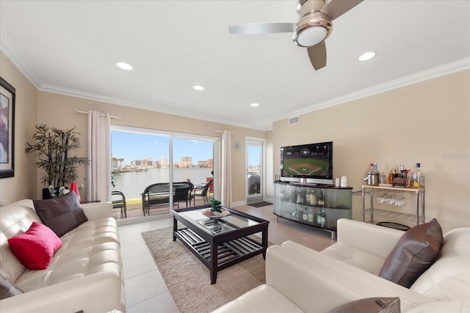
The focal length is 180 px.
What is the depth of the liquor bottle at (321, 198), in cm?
317.2
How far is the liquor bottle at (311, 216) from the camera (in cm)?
325.2
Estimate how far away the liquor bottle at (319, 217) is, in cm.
315.4
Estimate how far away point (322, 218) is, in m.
3.11
